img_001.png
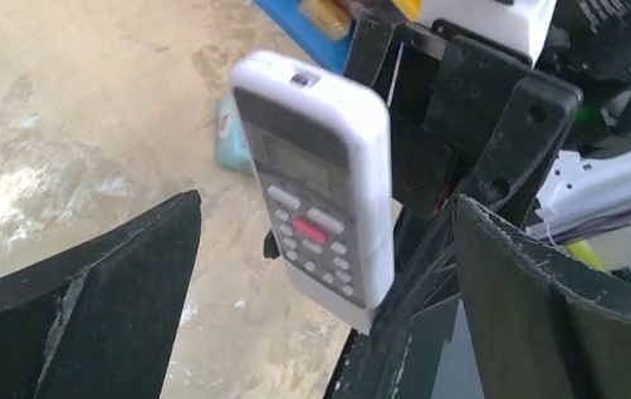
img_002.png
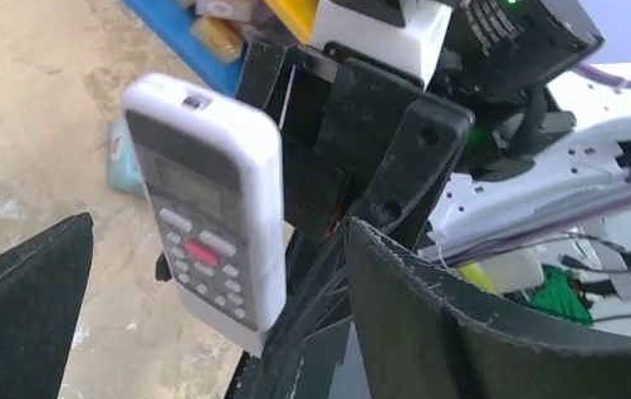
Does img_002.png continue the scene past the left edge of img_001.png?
no
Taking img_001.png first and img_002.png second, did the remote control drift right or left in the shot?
left
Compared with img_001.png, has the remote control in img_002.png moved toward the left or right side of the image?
left
